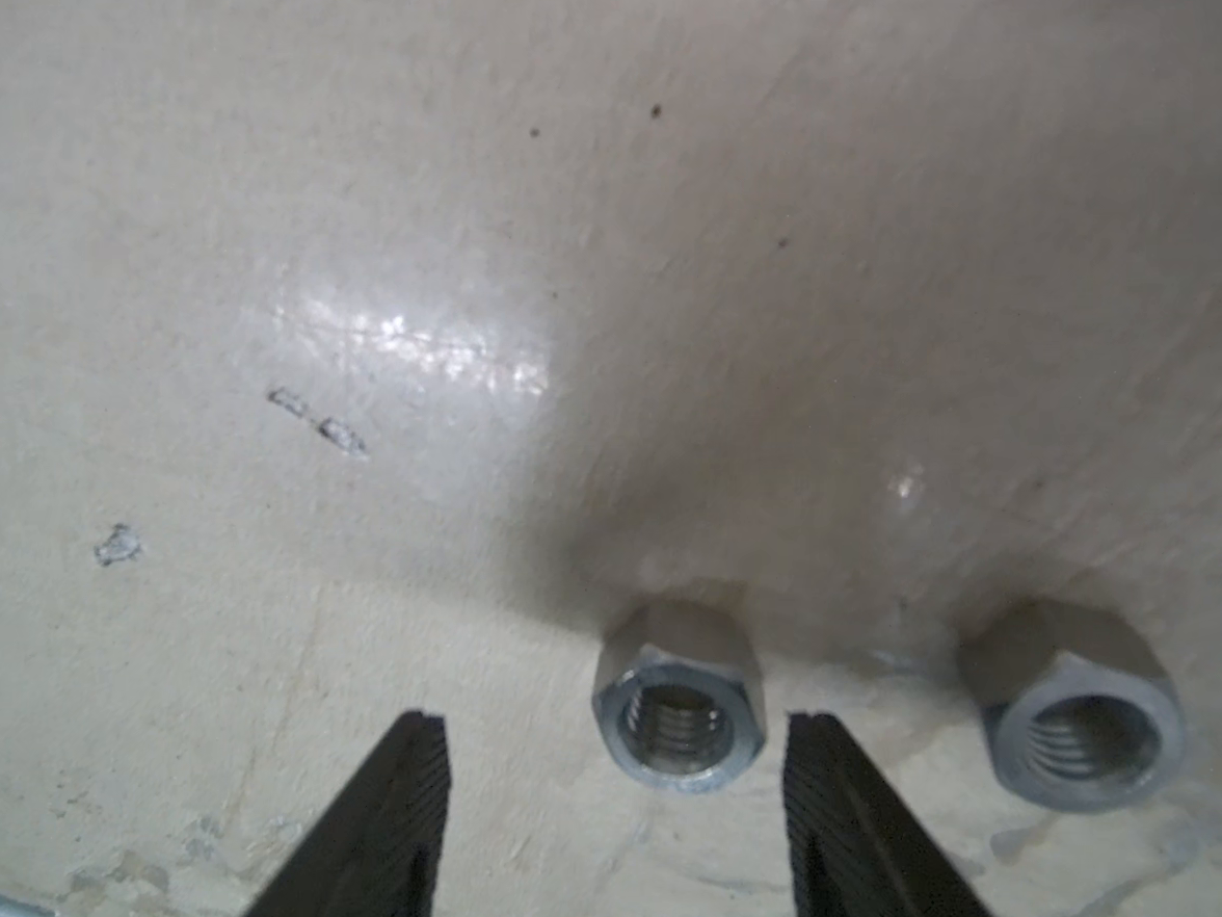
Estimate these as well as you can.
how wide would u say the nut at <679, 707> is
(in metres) 0.026 metres
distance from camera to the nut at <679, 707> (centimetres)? 11.2 centimetres
